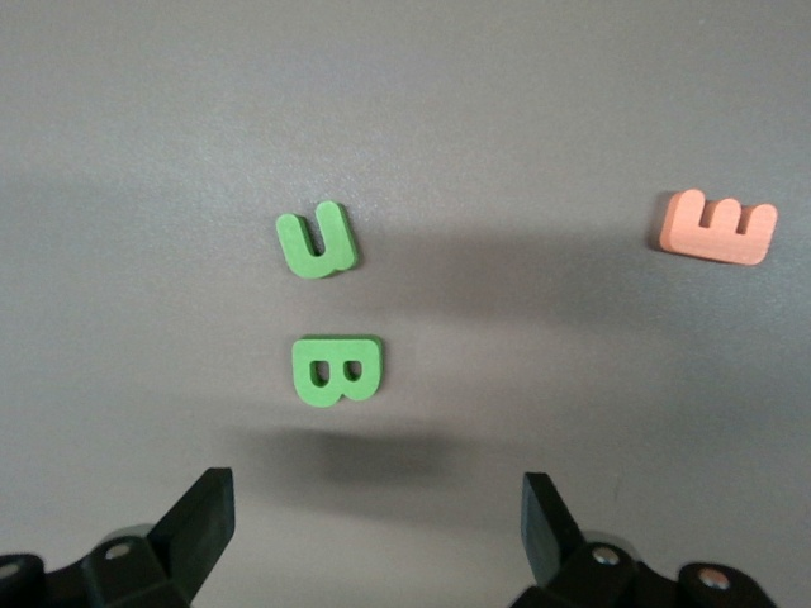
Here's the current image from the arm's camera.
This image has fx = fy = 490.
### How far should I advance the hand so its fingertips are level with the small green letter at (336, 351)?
Roughly 1.3 centimetres ahead of the tips.

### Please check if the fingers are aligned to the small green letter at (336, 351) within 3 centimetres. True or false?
false

